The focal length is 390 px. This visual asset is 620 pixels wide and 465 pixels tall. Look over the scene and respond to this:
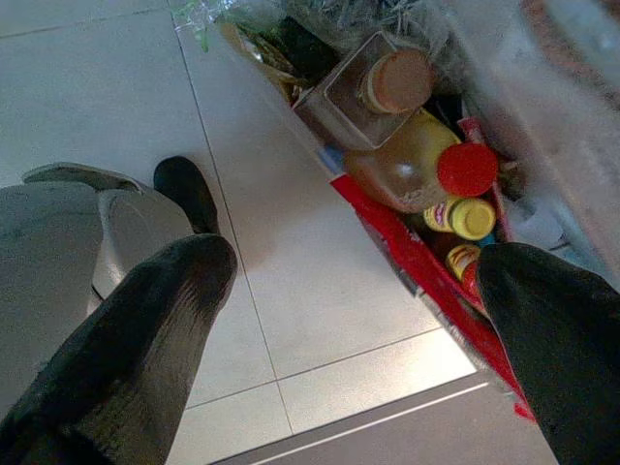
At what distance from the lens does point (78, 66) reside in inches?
21.21

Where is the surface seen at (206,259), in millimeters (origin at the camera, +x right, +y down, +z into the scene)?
(-23, 7, 86)

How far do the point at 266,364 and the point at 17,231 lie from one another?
23.41 inches

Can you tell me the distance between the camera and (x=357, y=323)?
0.718 m

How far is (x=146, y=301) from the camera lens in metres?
0.067

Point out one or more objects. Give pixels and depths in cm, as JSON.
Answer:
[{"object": "tiled floor", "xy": [281, 291], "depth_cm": 67.7}]

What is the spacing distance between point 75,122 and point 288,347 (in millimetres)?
490

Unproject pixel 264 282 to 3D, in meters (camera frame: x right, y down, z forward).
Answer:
(-0.076, 0.095, 0.668)

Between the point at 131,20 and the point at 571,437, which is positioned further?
the point at 131,20

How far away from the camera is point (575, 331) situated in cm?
6.7

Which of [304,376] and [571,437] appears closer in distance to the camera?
[571,437]

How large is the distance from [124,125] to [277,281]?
338mm

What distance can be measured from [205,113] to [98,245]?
0.432 meters

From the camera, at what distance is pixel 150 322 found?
0.211 feet

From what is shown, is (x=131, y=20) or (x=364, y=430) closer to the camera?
(x=131, y=20)

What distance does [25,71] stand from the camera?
1.733 ft

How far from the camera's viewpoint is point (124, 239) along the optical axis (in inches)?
8.75

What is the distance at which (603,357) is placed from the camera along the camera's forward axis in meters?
0.061
